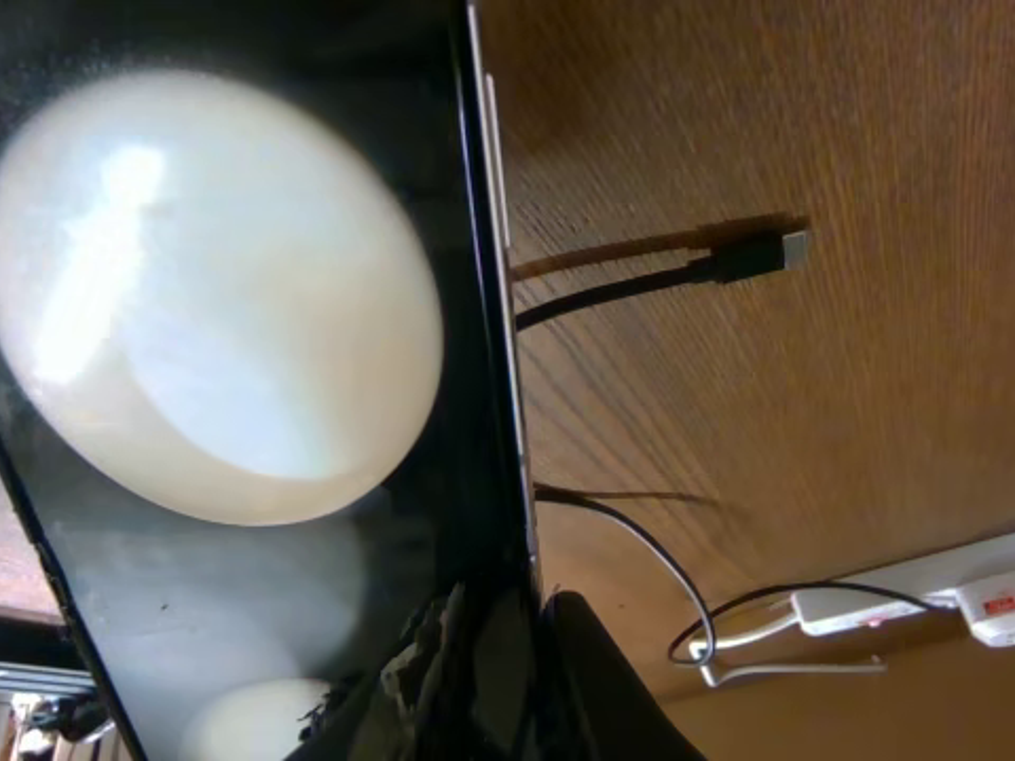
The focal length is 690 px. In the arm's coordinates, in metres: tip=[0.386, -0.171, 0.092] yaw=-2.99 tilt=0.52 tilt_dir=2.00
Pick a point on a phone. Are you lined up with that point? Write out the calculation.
Phone: at (368, 601)
Where the gripper would land: (510, 624)
Offset right in the image ≈ -0.019 m
Offset up in the image ≈ 0.000 m
Image right, in the arm's axes = (cos(yaw), sin(yaw)) = (cos(-2.99), sin(-2.99)) = (-0.989, -0.151)
Image up, in the arm's axes = (-sin(yaw), cos(yaw)) = (0.151, -0.989)
Move = offset right * image right + offset up * image up = -0.019 * (-0.989, -0.151) + 0.000 * (0.151, -0.989) = (0.019, 0.003) m
Goal = tip + move = (0.386, -0.171) + (0.019, 0.003) = (0.405, -0.168) m
Length of the move = sqrt(0.019^2 + 0.003^2) = 0.019 m
Lined up (within 0.02 m)? 0.019 < 0.02, so yes
